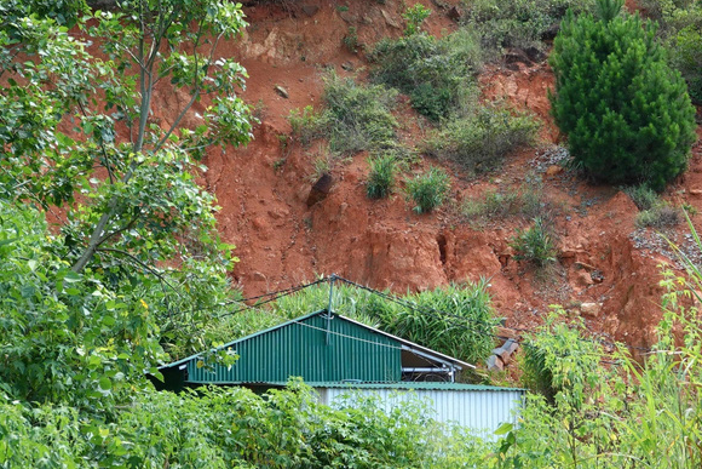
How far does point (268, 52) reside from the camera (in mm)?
27878

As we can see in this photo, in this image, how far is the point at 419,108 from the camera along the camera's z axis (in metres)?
26.9

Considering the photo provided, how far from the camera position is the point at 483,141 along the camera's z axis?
25544mm

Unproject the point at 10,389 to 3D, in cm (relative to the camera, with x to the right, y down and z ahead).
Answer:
(-252, 115, 838)

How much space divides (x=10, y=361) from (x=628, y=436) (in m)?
5.08

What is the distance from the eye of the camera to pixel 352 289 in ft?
71.1

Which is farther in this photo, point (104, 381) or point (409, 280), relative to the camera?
point (409, 280)

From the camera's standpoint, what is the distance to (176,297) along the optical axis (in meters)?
10.8

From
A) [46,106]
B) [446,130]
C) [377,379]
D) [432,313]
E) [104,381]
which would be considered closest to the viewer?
[104,381]

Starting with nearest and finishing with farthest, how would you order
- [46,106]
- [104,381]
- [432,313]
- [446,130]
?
[104,381] < [46,106] < [432,313] < [446,130]

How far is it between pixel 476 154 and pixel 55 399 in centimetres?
1794

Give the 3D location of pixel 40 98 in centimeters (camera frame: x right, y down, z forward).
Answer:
(-300, -132, 1089)

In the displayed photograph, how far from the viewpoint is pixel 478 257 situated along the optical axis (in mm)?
23176

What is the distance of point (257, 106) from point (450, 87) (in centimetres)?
480

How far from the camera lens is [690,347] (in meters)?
4.46

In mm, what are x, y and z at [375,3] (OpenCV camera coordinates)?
(664, -6098, 28833)

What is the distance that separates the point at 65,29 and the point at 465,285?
12.5 metres

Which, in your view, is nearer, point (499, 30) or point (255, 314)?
point (255, 314)

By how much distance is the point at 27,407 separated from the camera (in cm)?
778

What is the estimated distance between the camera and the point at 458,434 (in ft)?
31.9

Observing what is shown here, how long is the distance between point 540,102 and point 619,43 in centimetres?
354

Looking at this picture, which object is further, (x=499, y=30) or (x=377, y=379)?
(x=499, y=30)

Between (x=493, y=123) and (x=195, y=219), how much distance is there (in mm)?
15970
